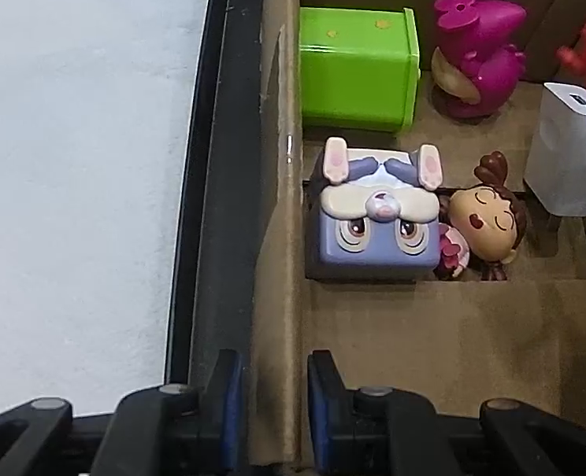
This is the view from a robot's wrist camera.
the purple bunny box near <378, 219> → the green cube near <358, 66> length (cm): 5.9
distance between the white charger block near <563, 149> and the black tray near <205, 172> (cm): 14.5
depth reading for the spot at pixel <226, 433> (cm): 9.9
the brown-haired doll near <488, 227> depth value (cm): 21.1
